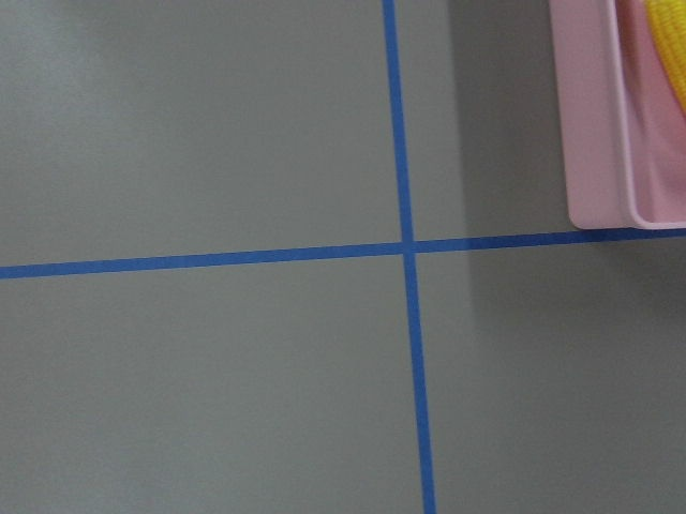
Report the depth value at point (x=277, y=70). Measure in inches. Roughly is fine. The depth is 16 inches.
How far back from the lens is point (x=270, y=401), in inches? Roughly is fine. The depth is 16 inches.
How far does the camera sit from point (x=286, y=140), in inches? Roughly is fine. Looks like 16 inches.
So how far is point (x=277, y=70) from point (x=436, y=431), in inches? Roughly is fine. Straight line: 13 inches.
